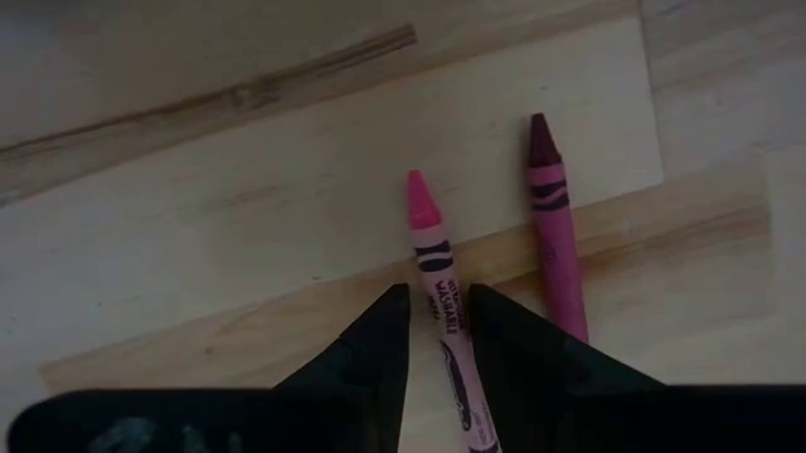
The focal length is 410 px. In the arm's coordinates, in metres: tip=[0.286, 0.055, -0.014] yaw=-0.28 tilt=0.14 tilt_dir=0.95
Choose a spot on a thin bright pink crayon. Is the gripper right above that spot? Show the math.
Thin bright pink crayon: at (436, 290)
Where the gripper would land: (443, 300)
Offset right in the picture ≈ -0.003 m
Offset up in the picture ≈ 0.005 m
Picture right, in the arm's axes = (cos(yaw), sin(yaw)) = (cos(-0.28), sin(-0.28)) = (0.961, -0.276)
Picture up, in the arm's axes = (-sin(yaw), cos(yaw)) = (0.276, 0.961)
Move = offset right × picture right + offset up × picture up = -0.003 × (0.961, -0.276) + 0.005 × (0.276, 0.961) = (-0.002, 0.006) m
Goal = tip + move = (0.286, 0.055) + (-0.002, 0.006) = (0.284, 0.061) m
Distance to move = √((-0.002)² + 0.006²) = 0.006 m
Lined up (within 0.02 m)? 0.006 < 0.02, so yes
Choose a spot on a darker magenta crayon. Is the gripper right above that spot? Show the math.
Darker magenta crayon: at (554, 232)
Where the gripper would land: (443, 300)
Offset right in the picture ≈ 0.025 m
Offset up in the picture ≈ 0.021 m
Picture right, in the arm's axes = (cos(yaw), sin(yaw)) = (cos(-0.28), sin(-0.28)) = (0.961, -0.276)
Picture up, in the arm's axes = (-sin(yaw), cos(yaw)) = (0.276, 0.961)
Move = offset right × picture right + offset up × picture up = 0.025 × (0.961, -0.276) + 0.021 × (0.276, 0.961) = (0.030, 0.013) m
Goal = tip + move = (0.286, 0.055) + (0.030, 0.013) = (0.316, 0.068) m
Distance to move = √(0.030² + 0.013²) = 0.033 m
Lined up (within 0.02 m)? 0.033 ≥ 0.02, so no
